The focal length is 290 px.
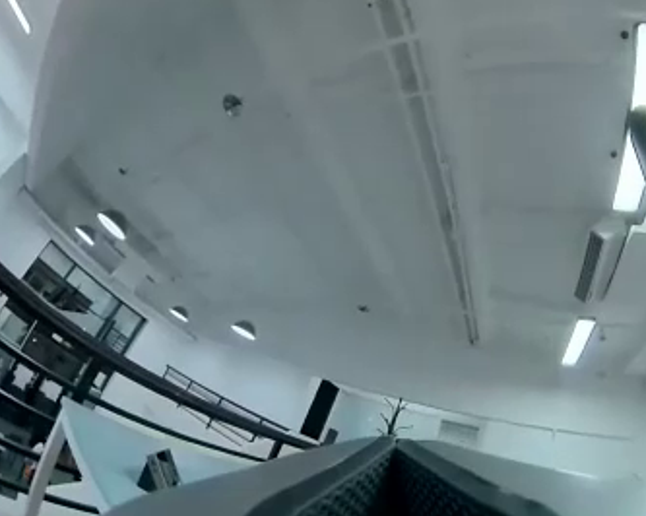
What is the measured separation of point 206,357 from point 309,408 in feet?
9.895

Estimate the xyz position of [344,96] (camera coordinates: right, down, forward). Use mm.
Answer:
(144, -1495, 2568)

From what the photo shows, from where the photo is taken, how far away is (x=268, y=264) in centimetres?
548.6

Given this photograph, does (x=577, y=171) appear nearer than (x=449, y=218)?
Yes

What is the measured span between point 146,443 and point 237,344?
599.6cm

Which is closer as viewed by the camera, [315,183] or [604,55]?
[604,55]

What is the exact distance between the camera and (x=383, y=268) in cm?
407.9

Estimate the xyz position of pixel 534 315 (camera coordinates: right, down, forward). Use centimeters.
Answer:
(287.6, 76.5, 328.6)

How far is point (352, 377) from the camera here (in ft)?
17.358

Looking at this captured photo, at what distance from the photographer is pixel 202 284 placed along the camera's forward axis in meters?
6.964

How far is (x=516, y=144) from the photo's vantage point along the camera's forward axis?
1.998 metres

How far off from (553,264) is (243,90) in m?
3.874

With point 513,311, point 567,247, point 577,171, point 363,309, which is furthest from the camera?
point 363,309

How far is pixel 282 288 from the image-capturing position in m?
5.801

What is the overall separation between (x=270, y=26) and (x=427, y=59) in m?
1.467

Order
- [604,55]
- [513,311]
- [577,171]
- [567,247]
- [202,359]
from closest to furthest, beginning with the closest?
[604,55] < [577,171] < [567,247] < [513,311] < [202,359]

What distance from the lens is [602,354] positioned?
9.084 feet

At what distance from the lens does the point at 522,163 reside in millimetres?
2075

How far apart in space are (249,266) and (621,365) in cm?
661.6

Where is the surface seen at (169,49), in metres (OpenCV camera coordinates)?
(-1.783, -2.280, 2.881)

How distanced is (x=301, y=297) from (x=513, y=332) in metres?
3.951

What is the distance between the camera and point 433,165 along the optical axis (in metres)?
2.455

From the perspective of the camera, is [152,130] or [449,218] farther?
[152,130]
